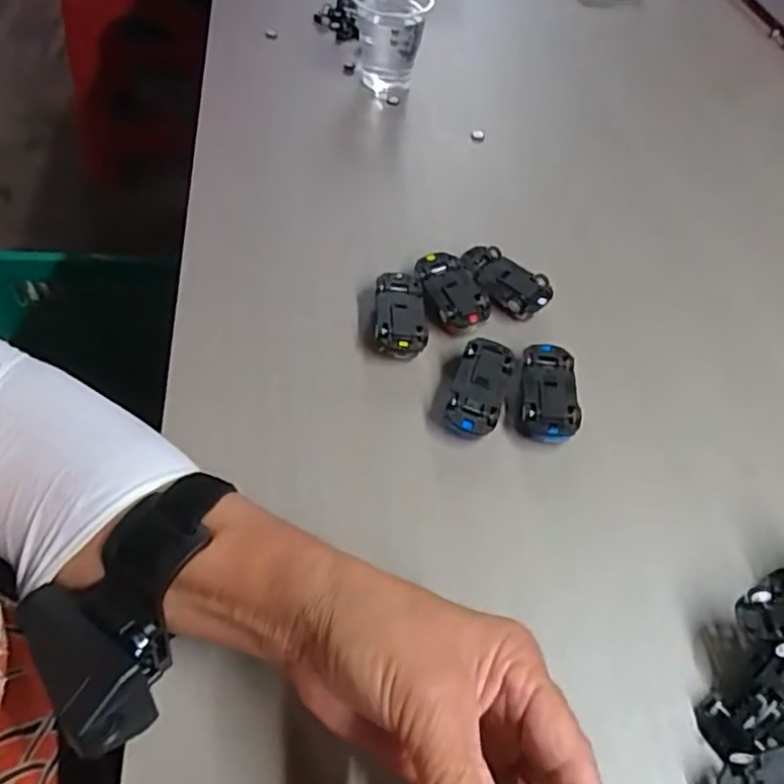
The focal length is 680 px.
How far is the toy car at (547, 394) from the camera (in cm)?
38.9
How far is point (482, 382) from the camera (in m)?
0.379
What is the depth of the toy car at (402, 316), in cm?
42.1
